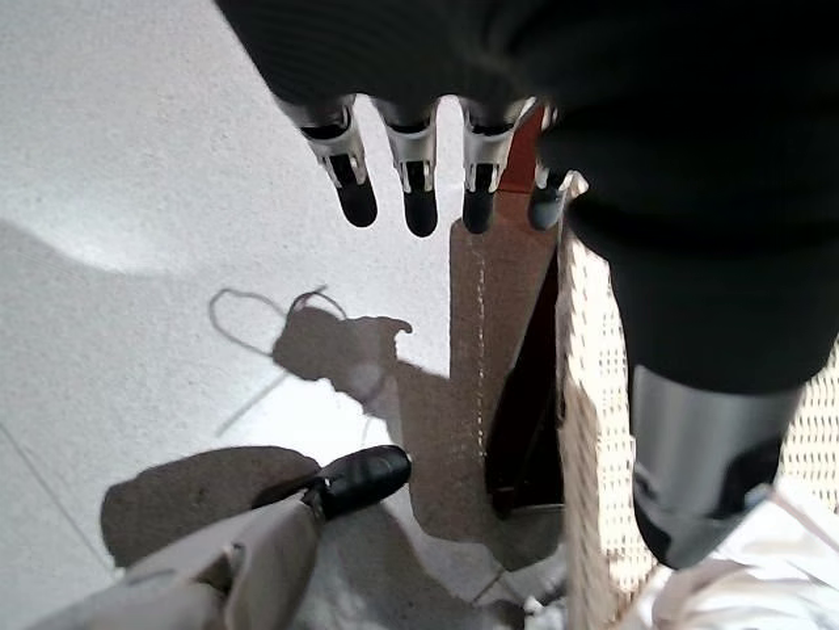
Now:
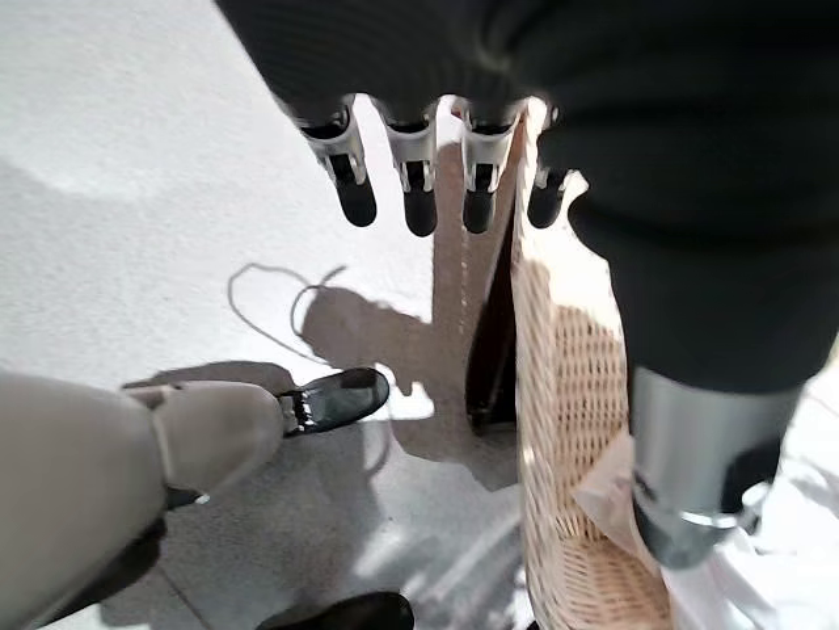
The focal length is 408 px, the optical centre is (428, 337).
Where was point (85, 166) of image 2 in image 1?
[113, 251]
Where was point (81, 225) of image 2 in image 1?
[108, 311]
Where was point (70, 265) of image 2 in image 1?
[96, 352]
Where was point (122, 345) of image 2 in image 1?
[146, 432]
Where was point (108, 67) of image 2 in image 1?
[136, 152]
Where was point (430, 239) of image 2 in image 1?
[448, 312]
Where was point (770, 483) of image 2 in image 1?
on the gripper
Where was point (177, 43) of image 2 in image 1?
[204, 128]
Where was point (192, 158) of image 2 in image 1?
[217, 240]
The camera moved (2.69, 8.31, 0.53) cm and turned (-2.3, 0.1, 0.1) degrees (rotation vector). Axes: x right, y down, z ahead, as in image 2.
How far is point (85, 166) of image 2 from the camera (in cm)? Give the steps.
In image 1: (113, 251)
Lens distortion: small
Corrected for the turn = (113, 251) rotated by (2.3, -0.1, -0.1) degrees = (109, 234)
Shift in y = 234 - 166 = 68 px
Pixels from centre = 234 - 337 = -103 px
Depth = (focal length * move down - pixels from centre * move ahead) / shift = (408 * 8.31 - (-103) * 0.53) / 68 = (3390.48 - (-54.59)) / 68 = 3445.07 / 68 = 50.7 cm
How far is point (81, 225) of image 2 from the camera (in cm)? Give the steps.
In image 1: (108, 311)
Lens distortion: small
Corrected for the turn = (108, 311) rotated by (2.3, -0.1, -0.1) degrees = (106, 295)
Shift in y = 295 - 225 = 70 px
Pixels from centre = 295 - 337 = -42 px
Depth = (focal length * move down - pixels from centre * move ahead) / shift = (408 * 8.31 - (-42) * 0.53) / 70 = (3390.48 - (-22.26)) / 70 = 3412.74 / 70 = 48.8 cm
